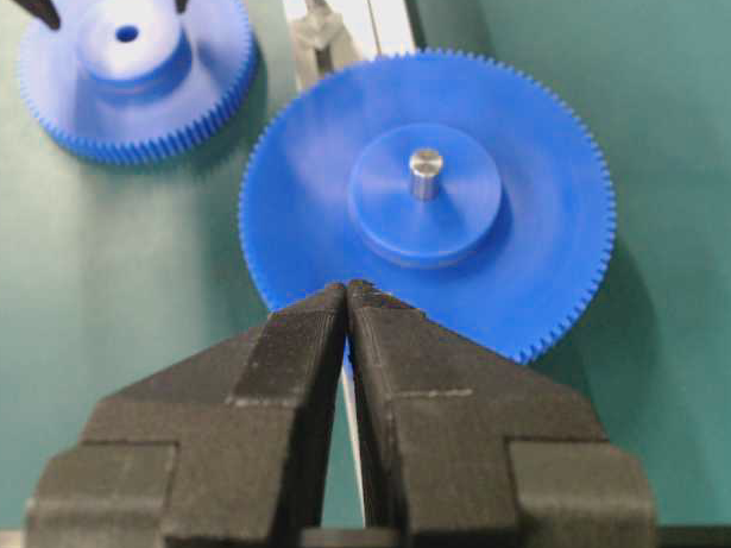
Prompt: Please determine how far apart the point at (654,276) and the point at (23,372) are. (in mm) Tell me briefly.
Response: Straight line: 290 mm.

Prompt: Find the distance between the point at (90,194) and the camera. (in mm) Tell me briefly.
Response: Roughly 384 mm from the viewpoint.

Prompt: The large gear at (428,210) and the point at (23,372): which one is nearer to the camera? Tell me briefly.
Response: the large gear at (428,210)

